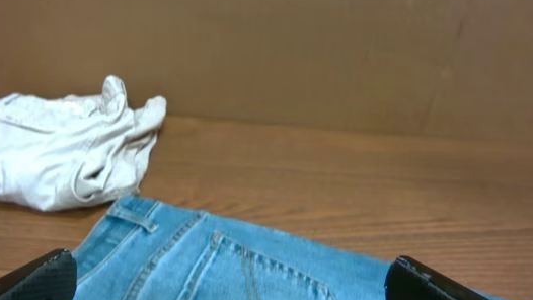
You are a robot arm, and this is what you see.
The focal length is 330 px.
<question>you're the gripper. is the pocket at pixel <247, 294> less than 400 mm from your fingertips?</question>
<answer>yes</answer>
<question>What is the up/down distance the TCP must travel in the tool frame to align with the denim at pixel <186, 271>? I need it in mm. A rough figure will do.</question>
<answer>138 mm down</answer>
<question>Is the tool tip left of the denim at pixel <186, 271>?</question>
<answer>no</answer>
<question>How far is the denim at pixel <186, 271> in front of your fingers, counting only the gripper's forward direction? I need it in mm. A rough figure will do.</question>
<answer>around 132 mm</answer>
